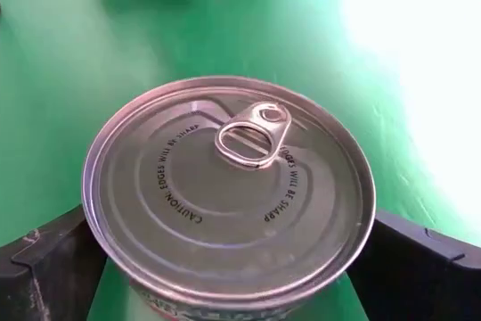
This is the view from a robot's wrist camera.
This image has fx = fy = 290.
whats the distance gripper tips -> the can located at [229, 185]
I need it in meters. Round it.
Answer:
approximately 0.03 m
